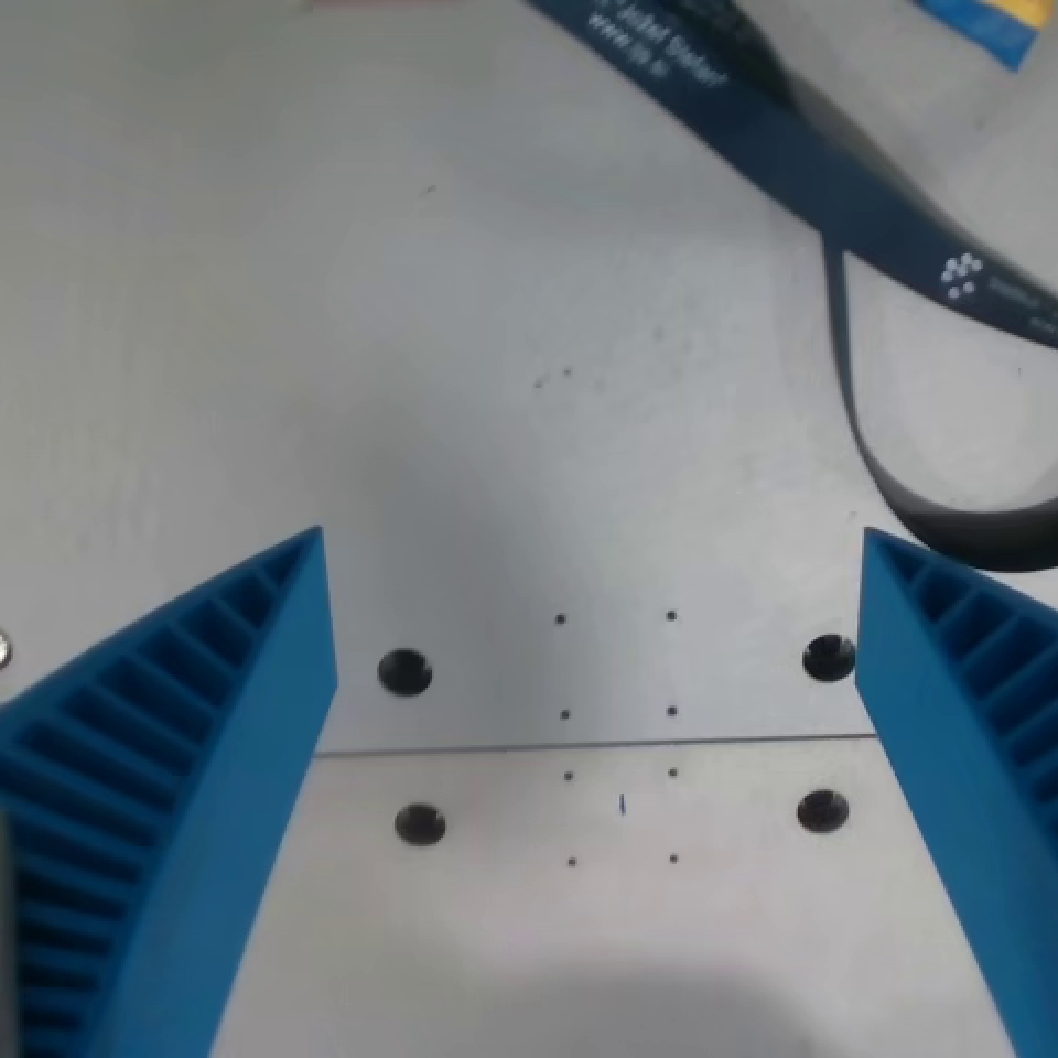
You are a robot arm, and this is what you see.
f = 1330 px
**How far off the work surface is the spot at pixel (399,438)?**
Its height is 0.0 inches.

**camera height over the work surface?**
The camera is at 15.2 inches.

